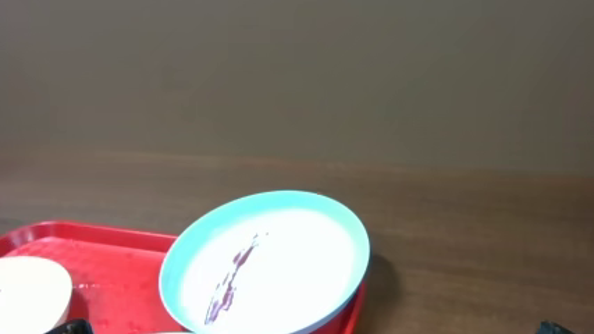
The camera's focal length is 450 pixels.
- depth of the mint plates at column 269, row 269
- ~0.411 m
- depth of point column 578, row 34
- ~0.498 m
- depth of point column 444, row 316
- ~0.355 m
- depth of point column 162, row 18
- ~0.662 m
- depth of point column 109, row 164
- ~0.732 m
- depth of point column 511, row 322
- ~0.342 m
